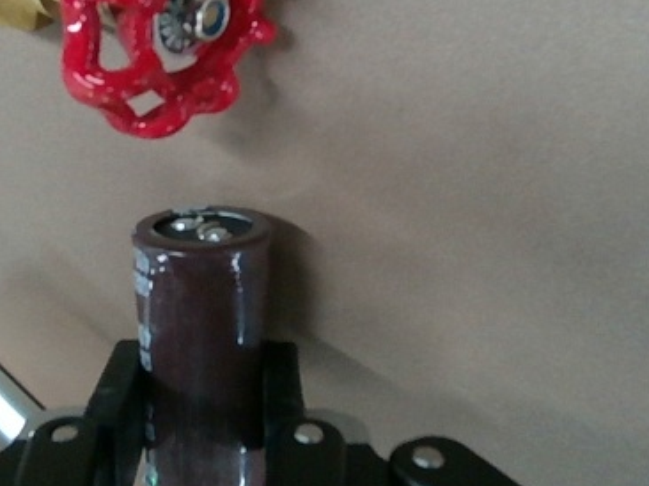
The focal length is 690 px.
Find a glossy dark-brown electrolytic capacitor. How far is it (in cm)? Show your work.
Position in the image: (201, 360)
Opposite edges: (140, 360), (261, 360)
Size in the image = 261 - 140 = 121 px
Real size ≈ 2.6 cm
Distance = focal length * real size / size in the image = 690 * 2.6 / 121 = 14.8 cm
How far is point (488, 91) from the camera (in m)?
0.137
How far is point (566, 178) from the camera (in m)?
0.136
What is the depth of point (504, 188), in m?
0.141
